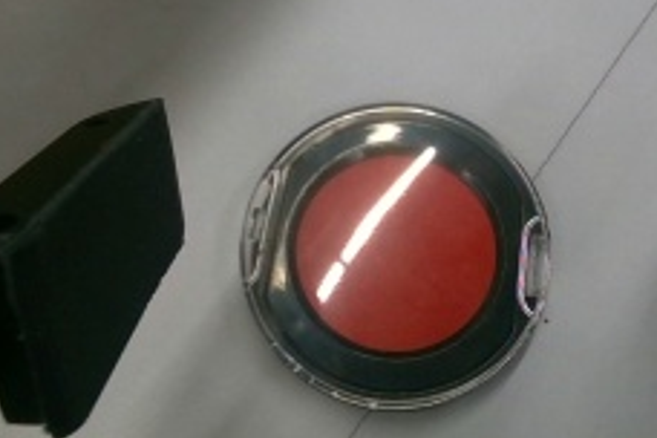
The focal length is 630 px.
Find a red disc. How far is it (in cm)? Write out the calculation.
Pixel: (396, 231)
Opposite edges: (351, 164), (440, 342)
Size in pixels = √((440 - 351)² + (342 - 164)²) = 199 px
Real size ≈ 4.0 cm
Depth = focal length · real size / size in pixels = 630 · 4.0 / 199 = 12.7 cm
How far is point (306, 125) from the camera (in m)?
0.142
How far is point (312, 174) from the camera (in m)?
0.129
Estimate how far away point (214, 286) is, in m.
0.129
